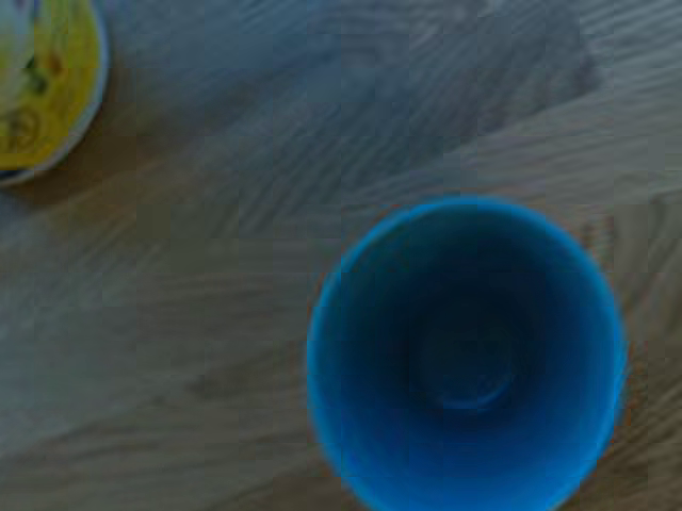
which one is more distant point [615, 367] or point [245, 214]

point [245, 214]

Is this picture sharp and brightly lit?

No, it is dim and rather blurry.

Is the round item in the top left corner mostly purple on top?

No, its top is mostly yellow.

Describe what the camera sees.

The camera looks down on a wood-grain surface with an empty blue cup standing toward the lower right. A round item with a yellow printed top and a pale rim is partly cut off at the upper left.

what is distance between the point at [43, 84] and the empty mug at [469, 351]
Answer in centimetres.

approx. 21.4 centimetres

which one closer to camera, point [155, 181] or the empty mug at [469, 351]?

the empty mug at [469, 351]

